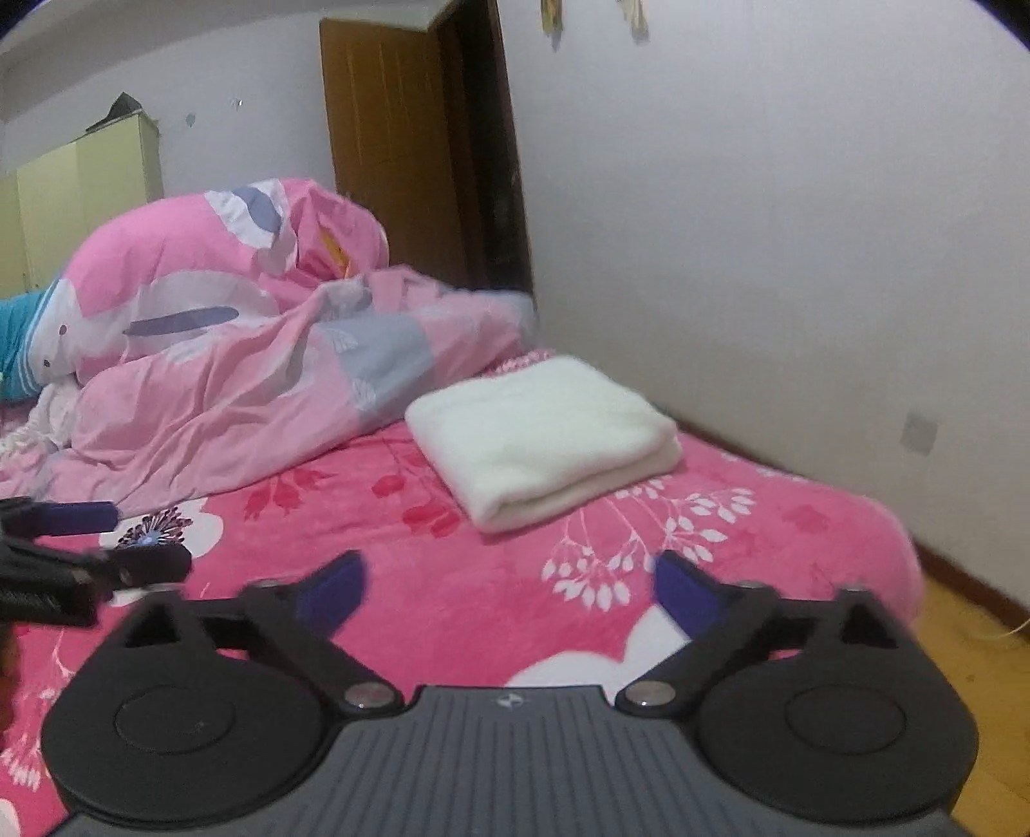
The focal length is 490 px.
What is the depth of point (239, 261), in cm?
73.4
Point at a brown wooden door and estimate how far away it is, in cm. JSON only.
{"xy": [393, 142], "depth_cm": 209.0}
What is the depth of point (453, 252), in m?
2.63
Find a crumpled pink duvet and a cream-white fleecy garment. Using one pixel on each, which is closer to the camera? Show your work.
Crumpled pink duvet: pixel (271, 387), depth ≈ 62.3 cm
Cream-white fleecy garment: pixel (541, 438), depth ≈ 44.0 cm
Comparison: 44.0 < 62.3
Answer: cream-white fleecy garment
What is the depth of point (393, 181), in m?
2.19
